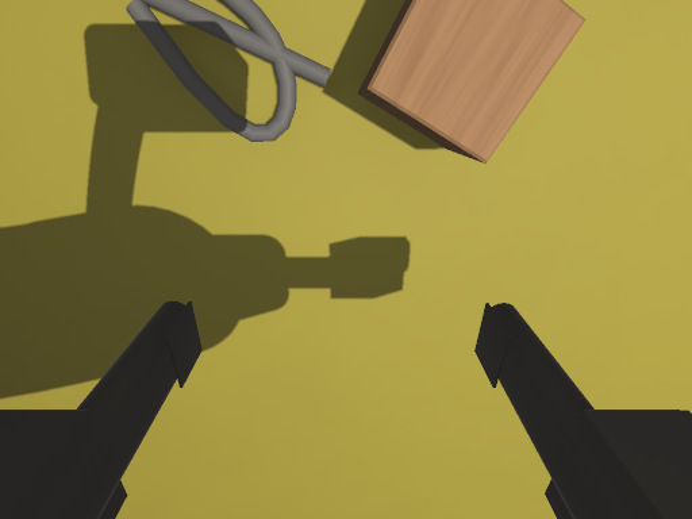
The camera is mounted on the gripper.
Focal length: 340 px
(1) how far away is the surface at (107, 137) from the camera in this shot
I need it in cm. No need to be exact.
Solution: 13 cm
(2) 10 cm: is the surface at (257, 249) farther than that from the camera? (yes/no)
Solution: yes
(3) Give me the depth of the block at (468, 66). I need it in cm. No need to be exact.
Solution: 9 cm
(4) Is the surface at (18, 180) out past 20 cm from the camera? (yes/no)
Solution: no
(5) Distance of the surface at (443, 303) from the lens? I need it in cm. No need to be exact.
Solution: 17 cm
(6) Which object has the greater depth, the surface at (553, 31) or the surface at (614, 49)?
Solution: the surface at (614, 49)
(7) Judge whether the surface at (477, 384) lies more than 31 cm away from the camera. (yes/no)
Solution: no
